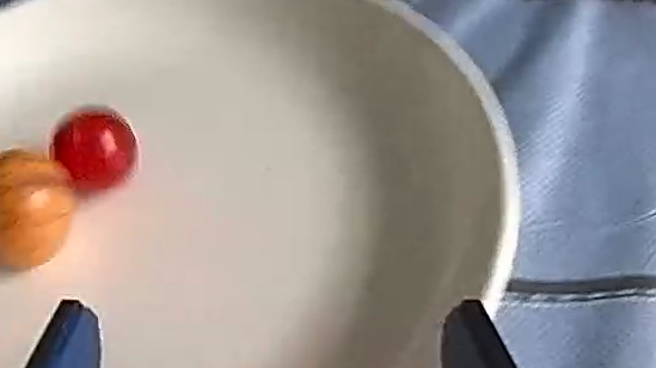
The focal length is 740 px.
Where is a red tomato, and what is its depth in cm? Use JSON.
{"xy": [97, 148], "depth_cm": 23.7}
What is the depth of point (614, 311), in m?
0.20
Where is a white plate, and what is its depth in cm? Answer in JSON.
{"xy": [323, 185], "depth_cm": 24.6}
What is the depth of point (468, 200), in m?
0.20
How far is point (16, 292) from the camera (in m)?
0.23
